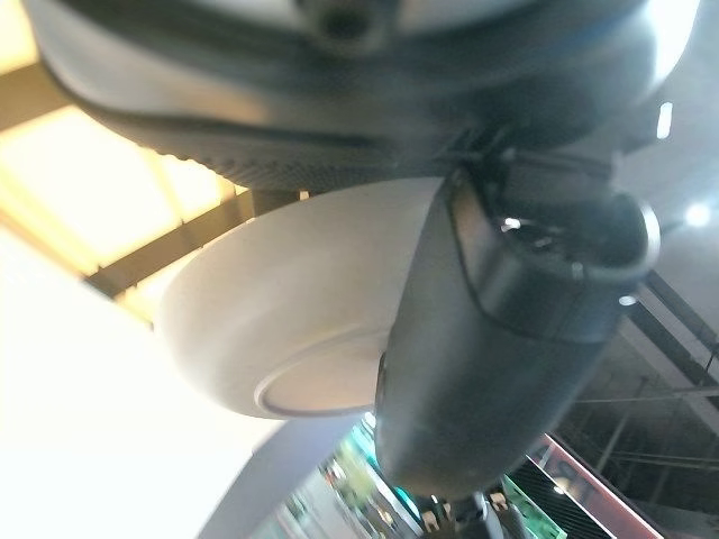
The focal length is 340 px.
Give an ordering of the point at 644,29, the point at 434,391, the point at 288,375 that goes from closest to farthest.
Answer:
the point at 644,29 → the point at 434,391 → the point at 288,375

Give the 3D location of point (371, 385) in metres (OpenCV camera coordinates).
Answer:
(-0.001, 0.034, 0.112)

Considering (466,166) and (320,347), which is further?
(320,347)

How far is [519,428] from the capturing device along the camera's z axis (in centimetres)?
6.6

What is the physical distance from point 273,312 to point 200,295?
24 mm

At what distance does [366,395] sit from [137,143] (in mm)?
96

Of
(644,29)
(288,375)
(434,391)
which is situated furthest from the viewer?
(288,375)

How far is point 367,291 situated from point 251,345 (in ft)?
0.12

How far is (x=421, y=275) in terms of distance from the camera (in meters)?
0.07

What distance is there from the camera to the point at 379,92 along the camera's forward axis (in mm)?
51

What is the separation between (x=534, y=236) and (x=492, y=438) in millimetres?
43

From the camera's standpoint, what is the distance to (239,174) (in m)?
0.07

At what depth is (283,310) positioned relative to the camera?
0.09m

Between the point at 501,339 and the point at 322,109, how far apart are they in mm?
46

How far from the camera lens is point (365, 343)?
90 millimetres

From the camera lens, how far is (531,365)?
57 millimetres

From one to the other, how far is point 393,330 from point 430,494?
0.05 metres

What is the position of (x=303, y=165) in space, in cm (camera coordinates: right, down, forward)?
(-1.3, -2.2, 6.2)

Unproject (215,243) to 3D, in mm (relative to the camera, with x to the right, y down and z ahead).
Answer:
(-44, -11, 93)

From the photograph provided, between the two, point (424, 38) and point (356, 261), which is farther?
point (356, 261)

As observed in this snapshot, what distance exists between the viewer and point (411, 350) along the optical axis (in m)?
0.07

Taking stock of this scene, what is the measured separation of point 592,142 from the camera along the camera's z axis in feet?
0.19

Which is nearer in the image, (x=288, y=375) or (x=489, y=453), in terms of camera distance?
(x=489, y=453)
